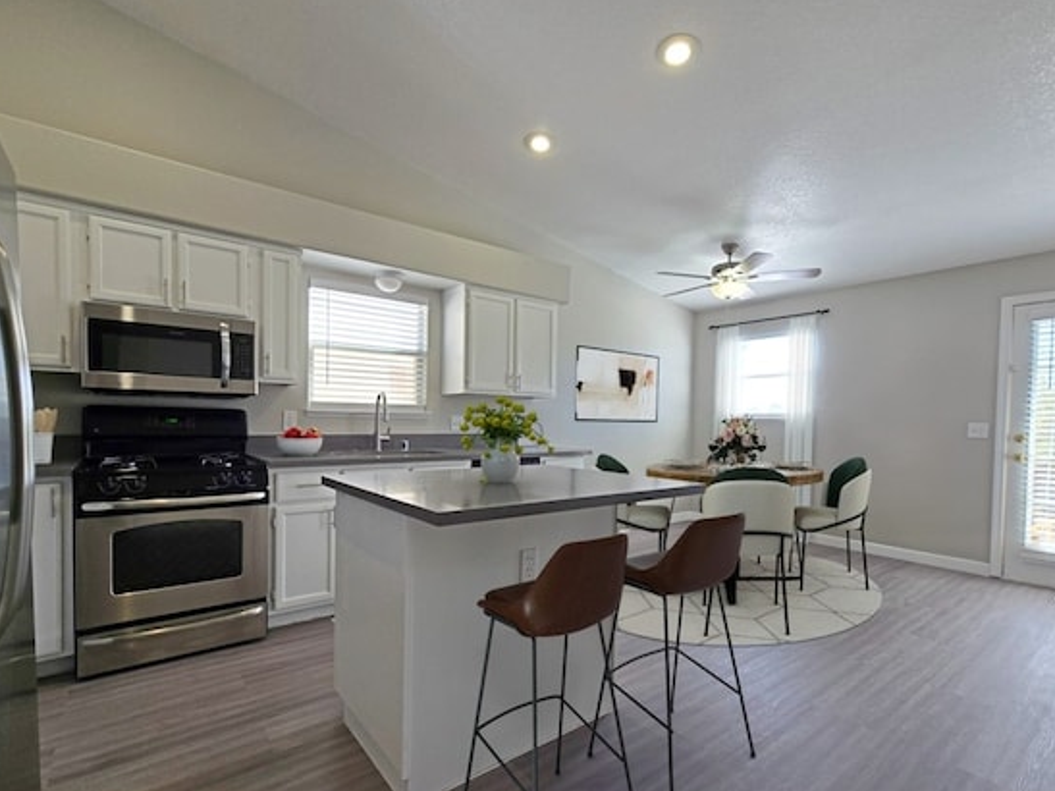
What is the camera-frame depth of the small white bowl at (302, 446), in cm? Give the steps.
Edge pixels: (276, 444), (323, 445)
Real size parallel to the image plane ~ 30.2 cm
Apparent size = sqrt((323 - 276)**2 + (445 - 444)**2) = 47 px
Focal length ~ 530 px
Distance = focal length * real size / apparent size = 530 * 30.2 / 47 = 340.6 cm
